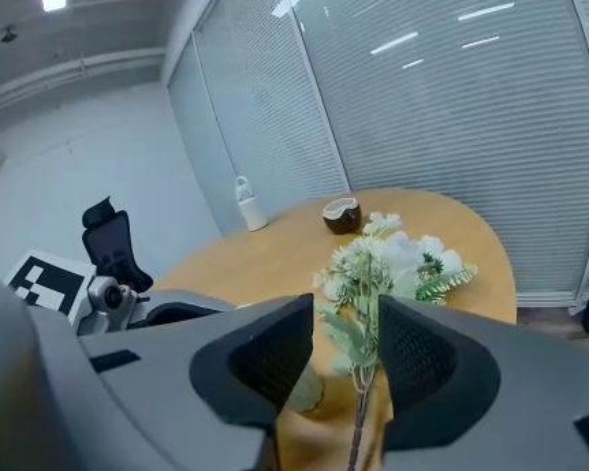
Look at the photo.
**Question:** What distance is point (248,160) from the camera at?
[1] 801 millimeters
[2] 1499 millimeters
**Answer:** [2]

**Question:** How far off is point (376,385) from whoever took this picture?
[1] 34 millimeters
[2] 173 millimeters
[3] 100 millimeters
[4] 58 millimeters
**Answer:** [2]

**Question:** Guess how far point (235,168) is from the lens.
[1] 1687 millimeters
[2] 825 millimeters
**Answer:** [1]

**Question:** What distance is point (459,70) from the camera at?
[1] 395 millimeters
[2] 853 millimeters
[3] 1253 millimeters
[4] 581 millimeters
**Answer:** [1]

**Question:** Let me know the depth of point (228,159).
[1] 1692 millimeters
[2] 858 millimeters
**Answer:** [1]

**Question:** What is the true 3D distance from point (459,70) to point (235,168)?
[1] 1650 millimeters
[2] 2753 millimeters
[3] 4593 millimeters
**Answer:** [1]

